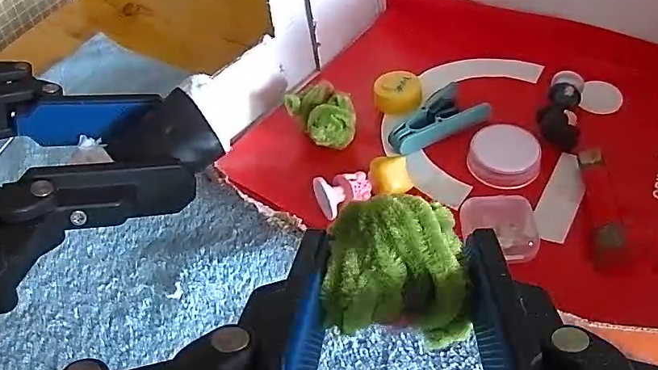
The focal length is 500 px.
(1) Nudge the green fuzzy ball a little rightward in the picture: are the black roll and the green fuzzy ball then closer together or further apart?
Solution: further apart
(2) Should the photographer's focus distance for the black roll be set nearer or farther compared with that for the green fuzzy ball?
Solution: farther
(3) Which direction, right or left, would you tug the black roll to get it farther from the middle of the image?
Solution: left
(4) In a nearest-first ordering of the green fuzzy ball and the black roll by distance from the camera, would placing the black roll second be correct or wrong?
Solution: correct
